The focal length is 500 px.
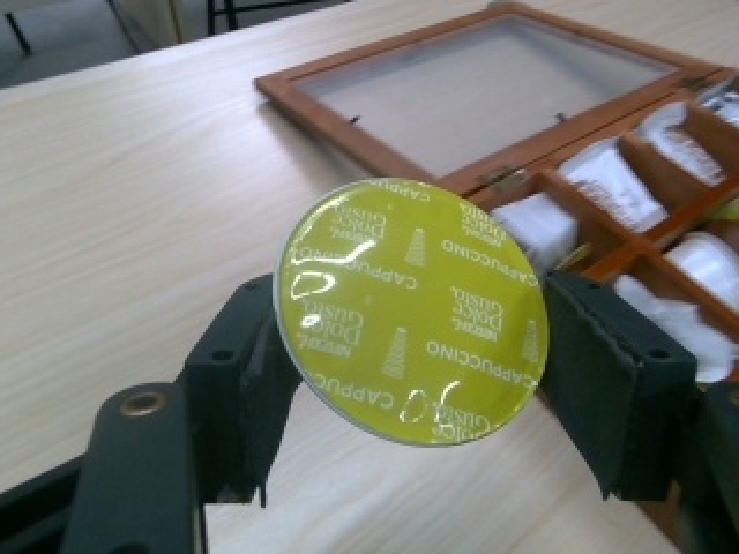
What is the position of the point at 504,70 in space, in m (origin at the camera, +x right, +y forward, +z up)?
(0.107, 0.394, 0.163)

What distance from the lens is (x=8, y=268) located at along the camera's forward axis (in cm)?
25.3

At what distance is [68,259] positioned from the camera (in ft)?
0.853

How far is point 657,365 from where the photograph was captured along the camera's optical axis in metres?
0.068

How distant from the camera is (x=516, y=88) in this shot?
0.380 m

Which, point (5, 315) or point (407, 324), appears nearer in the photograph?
point (407, 324)

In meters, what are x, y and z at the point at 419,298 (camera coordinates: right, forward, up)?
(0.009, 0.088, -0.004)

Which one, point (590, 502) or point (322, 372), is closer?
point (322, 372)

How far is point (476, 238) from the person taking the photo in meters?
0.098

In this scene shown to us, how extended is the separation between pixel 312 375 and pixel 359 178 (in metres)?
0.249

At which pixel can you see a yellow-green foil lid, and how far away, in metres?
(412, 310), 0.087 metres

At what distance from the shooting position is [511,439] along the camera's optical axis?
8.67 inches

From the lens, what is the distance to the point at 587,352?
0.081 meters

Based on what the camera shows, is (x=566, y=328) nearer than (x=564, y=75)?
Yes

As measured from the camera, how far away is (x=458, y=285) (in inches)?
3.63

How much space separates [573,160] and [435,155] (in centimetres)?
9.0

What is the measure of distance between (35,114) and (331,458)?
0.976 ft

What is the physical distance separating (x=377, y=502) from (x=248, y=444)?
0.482 feet
